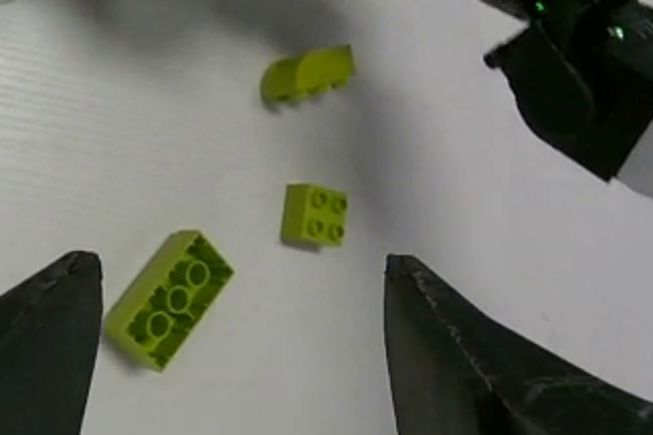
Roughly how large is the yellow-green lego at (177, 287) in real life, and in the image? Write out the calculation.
Real span ≈ 6.6 cm
Edge pixels: (126, 352), (211, 246)
Span in the image = sqrt((211 - 126)^2 + (352 - 246)^2) = 136 px
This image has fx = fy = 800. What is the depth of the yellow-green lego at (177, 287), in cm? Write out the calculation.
Depth = focal length * real span / span in the image = 800 * 6.6 / 136 = 38.8 cm
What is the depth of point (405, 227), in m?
0.521
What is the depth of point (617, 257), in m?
0.701
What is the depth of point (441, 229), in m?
0.544
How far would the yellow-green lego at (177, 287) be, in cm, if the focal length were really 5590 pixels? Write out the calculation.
Depth = focal length * real span / span in the image = 5590 * 6.6 / 136 = 271.3 cm
